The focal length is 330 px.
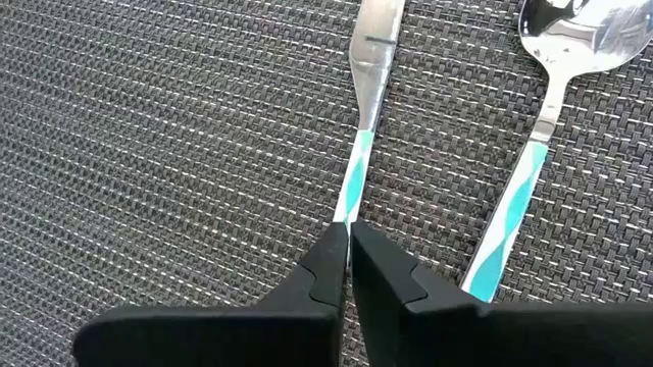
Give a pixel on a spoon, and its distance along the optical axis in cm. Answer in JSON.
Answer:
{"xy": [551, 104], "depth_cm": 12.2}

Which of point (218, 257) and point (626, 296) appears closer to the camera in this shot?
point (626, 296)

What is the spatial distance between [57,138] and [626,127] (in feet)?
0.860

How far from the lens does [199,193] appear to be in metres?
0.160

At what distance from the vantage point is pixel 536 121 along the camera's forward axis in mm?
123

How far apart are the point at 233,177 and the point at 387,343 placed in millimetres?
110

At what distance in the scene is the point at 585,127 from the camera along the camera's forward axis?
0.120 metres

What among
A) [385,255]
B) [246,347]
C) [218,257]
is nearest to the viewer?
[246,347]

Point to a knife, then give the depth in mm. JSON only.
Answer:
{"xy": [364, 122], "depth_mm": 139}

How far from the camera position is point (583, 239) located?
0.121 metres

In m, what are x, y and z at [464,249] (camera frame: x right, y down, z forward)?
(0.056, 0.026, 0.131)

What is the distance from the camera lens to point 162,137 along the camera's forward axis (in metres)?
0.164

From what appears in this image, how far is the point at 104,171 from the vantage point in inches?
6.85

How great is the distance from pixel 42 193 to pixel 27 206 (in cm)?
1.4

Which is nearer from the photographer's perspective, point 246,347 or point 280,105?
point 246,347

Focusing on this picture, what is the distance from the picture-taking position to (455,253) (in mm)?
132

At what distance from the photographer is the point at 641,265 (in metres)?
0.117

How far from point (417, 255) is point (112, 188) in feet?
0.509

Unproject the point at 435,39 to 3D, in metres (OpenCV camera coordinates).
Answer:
(0.045, -0.058, 0.133)
